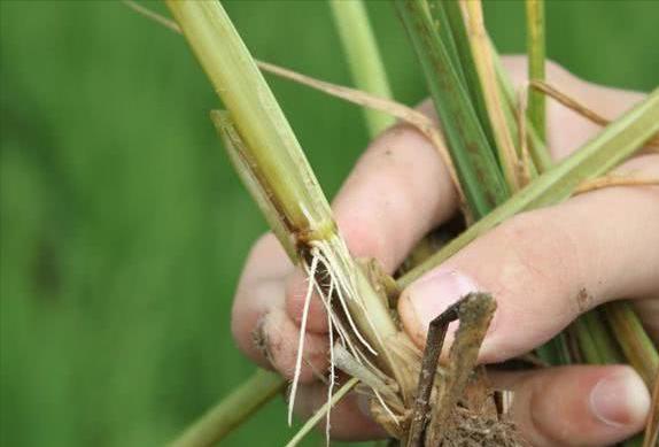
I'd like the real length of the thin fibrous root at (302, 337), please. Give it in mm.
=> Around 38 mm
